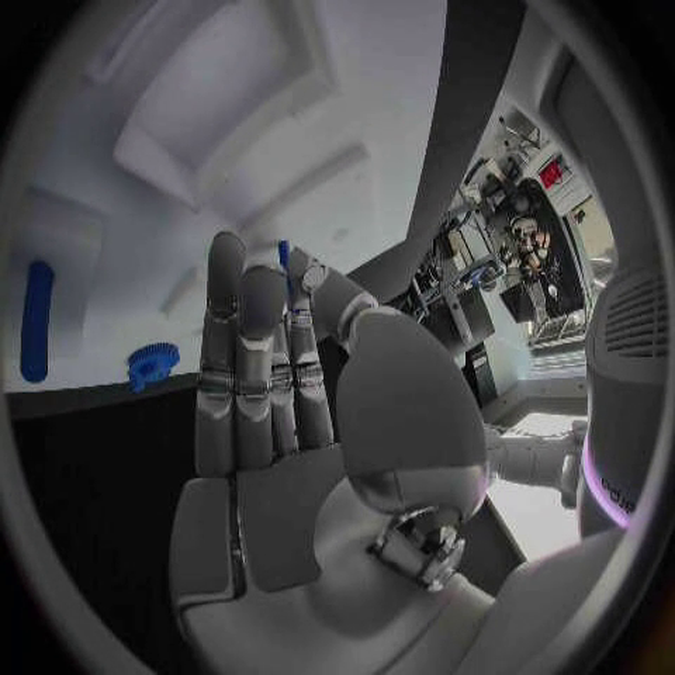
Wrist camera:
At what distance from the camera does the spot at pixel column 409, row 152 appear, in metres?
0.103 metres
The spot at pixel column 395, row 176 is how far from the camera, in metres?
0.121 metres
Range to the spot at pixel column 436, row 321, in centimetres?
120.3 centimetres
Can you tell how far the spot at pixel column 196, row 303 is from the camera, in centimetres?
13.7 centimetres
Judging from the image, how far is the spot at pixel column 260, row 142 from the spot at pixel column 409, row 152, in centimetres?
10.1 centimetres
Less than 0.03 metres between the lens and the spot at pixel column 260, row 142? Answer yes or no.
No
